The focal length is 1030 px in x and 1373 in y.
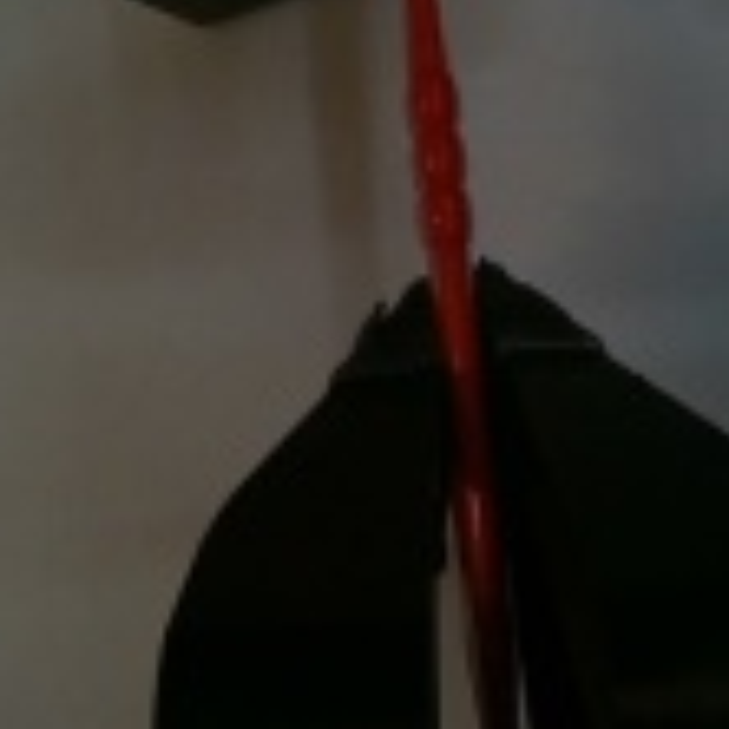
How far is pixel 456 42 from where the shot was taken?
0.175 m

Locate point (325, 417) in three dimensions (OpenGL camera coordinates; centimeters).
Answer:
(-0.4, -0.4, -10.3)

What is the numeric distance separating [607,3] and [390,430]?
3.72 inches

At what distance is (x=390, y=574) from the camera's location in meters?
0.081

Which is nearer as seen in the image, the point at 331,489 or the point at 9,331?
the point at 331,489

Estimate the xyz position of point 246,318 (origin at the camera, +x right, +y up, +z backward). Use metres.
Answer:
(-0.021, 0.007, -0.189)

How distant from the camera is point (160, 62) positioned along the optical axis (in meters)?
0.188

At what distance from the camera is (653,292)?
17.3 cm

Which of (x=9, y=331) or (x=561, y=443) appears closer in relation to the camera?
(x=561, y=443)

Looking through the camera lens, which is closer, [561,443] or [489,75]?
[561,443]

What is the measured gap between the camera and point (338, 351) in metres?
0.187

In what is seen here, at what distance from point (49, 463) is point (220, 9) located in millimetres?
73

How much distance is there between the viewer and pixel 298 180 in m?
0.185

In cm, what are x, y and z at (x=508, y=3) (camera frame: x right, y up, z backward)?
(2.5, 4.7, -17.3)

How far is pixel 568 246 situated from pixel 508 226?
0.034 ft

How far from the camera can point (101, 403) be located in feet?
0.644

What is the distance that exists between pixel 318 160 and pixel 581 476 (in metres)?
0.103

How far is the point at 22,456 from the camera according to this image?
0.659 ft

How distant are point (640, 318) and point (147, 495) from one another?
0.093 metres

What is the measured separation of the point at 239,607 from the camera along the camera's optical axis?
0.078 meters
